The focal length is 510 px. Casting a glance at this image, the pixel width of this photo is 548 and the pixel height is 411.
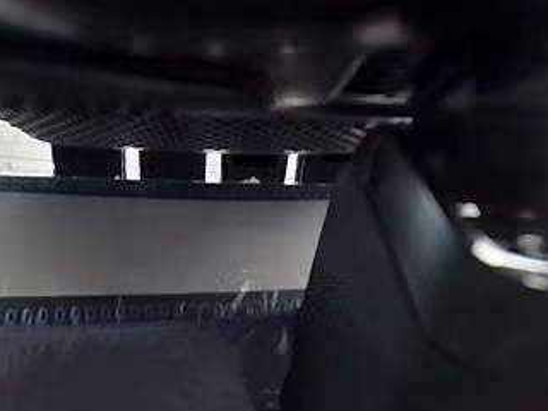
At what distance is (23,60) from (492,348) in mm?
50

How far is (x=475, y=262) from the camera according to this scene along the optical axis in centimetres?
4.1

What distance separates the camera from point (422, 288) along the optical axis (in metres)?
0.04

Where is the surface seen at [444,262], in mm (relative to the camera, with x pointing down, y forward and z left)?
(5, 43, -13)

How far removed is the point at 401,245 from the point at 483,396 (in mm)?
14

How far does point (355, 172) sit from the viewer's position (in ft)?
0.19

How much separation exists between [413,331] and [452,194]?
0.01 metres

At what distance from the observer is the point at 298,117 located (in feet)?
0.21

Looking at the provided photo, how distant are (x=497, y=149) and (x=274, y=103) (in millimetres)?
21

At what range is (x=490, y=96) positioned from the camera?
52mm

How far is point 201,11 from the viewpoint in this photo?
47mm

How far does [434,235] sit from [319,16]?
0.02m

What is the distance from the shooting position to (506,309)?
0.04 m

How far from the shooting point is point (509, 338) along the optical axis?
0.137 feet

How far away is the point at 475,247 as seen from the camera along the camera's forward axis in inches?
1.64

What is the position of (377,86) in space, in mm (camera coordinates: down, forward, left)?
(-12, 57, -10)

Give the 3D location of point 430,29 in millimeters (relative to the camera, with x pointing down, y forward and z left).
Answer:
(-15, 49, -13)
